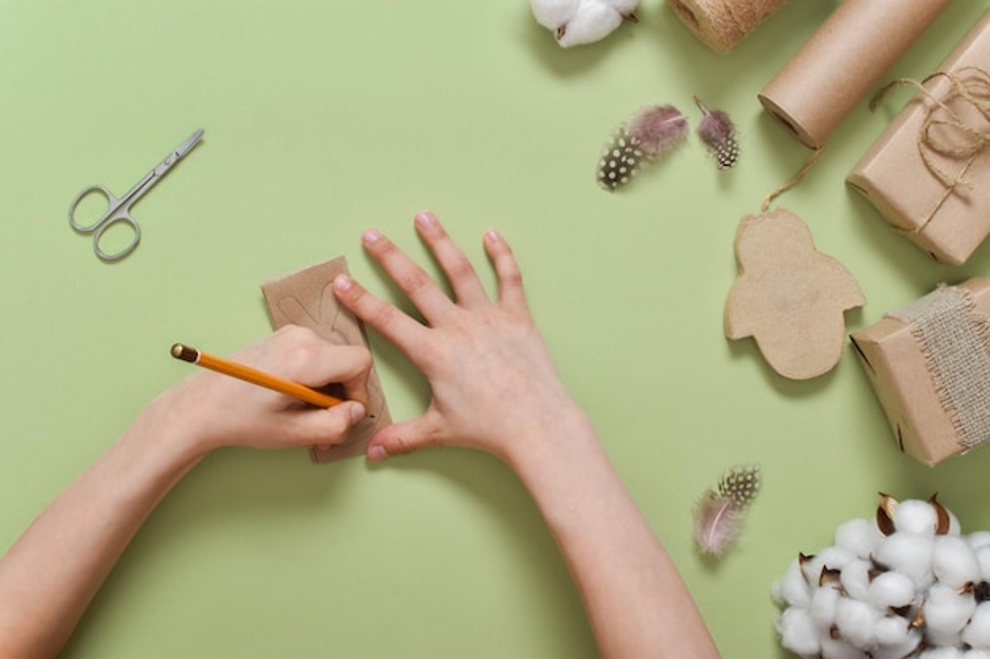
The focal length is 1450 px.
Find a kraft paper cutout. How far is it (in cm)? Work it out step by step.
Location: (334, 327)
Edge pixels: (301, 271), (362, 454)
Size in the image = sqrt((362 - 301)^2 + (454 - 271)^2) = 193 px
True size: about 11.0 cm
Depth = focal length * true size / size in the image = 1450 * 11.0 / 193 = 82.6 cm
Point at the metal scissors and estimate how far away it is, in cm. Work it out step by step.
Location: (125, 203)
Edge pixels: (94, 234), (201, 130)
Size in the image = sqrt((201 - 94)^2 + (234 - 130)^2) = 149 px
True size: about 8.5 cm
Depth = focal length * true size / size in the image = 1450 * 8.5 / 149 = 82.7 cm
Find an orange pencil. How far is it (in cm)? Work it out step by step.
Location: (253, 376)
Edge pixels: (173, 348), (339, 403)
Size in the image = sqrt((339 - 173)^2 + (403 - 348)^2) = 175 px
True size: about 8.9 cm
Depth = focal length * true size / size in the image = 1450 * 8.9 / 175 = 73.7 cm
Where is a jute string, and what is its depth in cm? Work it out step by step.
Location: (793, 179)
Edge pixels: (761, 210), (824, 147)
Size in the image = sqrt((824 - 761)^2 + (210 - 147)^2) = 89 px
True size: about 5.3 cm
Depth = focal length * true size / size in the image = 1450 * 5.3 / 89 = 86.3 cm
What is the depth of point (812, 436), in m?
0.86
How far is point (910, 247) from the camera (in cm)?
86.2
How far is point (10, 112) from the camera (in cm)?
82.8
